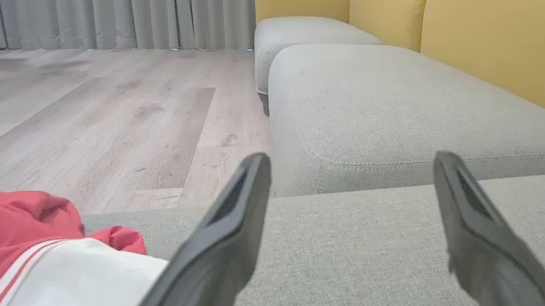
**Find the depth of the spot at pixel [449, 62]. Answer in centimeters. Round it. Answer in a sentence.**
Relative to the camera, the spot at pixel [449, 62] sits at a depth of 134 cm.

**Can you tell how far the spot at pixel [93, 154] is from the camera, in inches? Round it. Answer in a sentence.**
The spot at pixel [93, 154] appears at a camera distance of 60 in.

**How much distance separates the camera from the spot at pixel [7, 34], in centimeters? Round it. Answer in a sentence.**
The distance between the lens and the spot at pixel [7, 34] is 349 cm.

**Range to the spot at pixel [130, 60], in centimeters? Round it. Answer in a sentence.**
The spot at pixel [130, 60] sits 310 cm from the camera.

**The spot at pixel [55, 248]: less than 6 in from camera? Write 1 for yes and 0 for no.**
0

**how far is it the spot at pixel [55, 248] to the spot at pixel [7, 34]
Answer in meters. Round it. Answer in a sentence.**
The segment joining the spot at pixel [55, 248] and the spot at pixel [7, 34] has a length of 3.86 m.

